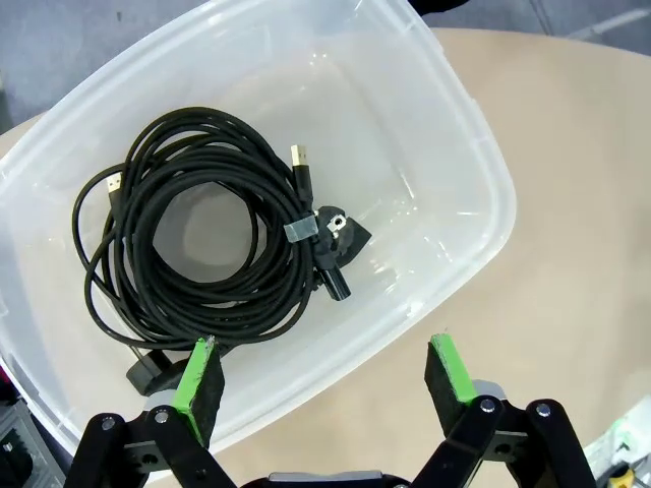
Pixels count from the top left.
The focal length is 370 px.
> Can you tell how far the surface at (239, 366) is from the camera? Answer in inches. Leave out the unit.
12
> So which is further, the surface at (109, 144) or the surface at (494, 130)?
surface at (494, 130)
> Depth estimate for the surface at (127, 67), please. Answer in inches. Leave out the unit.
6
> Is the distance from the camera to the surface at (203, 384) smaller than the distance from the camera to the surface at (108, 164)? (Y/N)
Y
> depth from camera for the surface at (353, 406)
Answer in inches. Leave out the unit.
13
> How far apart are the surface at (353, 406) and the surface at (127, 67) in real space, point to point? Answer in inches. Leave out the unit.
13
